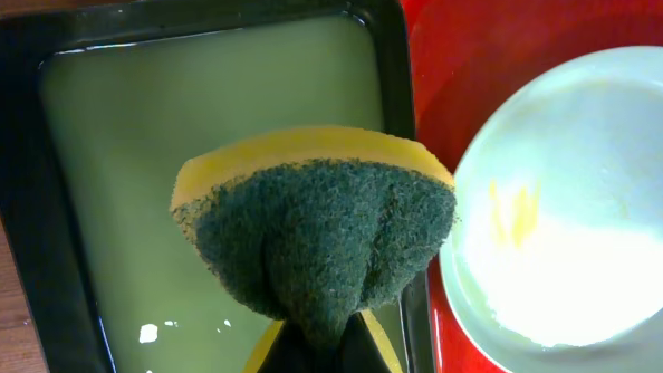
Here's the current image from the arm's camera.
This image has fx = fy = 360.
Prompt: Give me the range from the camera to point (x=18, y=141). (in cm) Tell me briefly.
Response: In camera coordinates, point (x=18, y=141) has a depth of 16.8 centimeters.

Prompt: In this picture, how far from the camera is point (x=632, y=298)? (in cm) Answer in a sentence.
Response: From the look of it, point (x=632, y=298) is 21.6 centimeters from the camera.

Prompt: Relative to the camera, is point (x=189, y=346) farther off than point (x=359, y=198)?
Response: yes

Prompt: How much distance lies between point (x=145, y=92) and point (x=632, y=298), point to point? (in cm) Answer in a sentence.
Response: Measured point to point, point (x=145, y=92) and point (x=632, y=298) are 30.3 centimeters apart.

